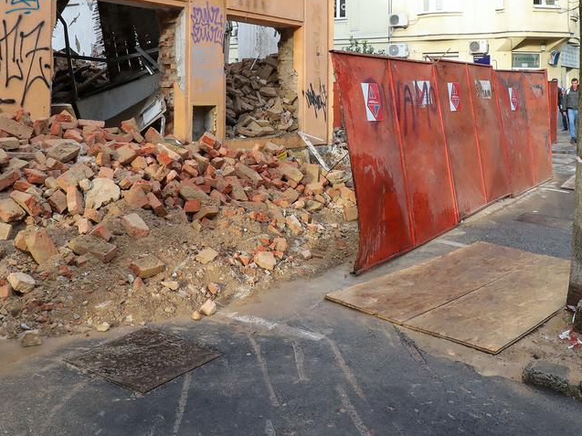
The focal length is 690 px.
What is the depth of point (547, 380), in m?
4.070
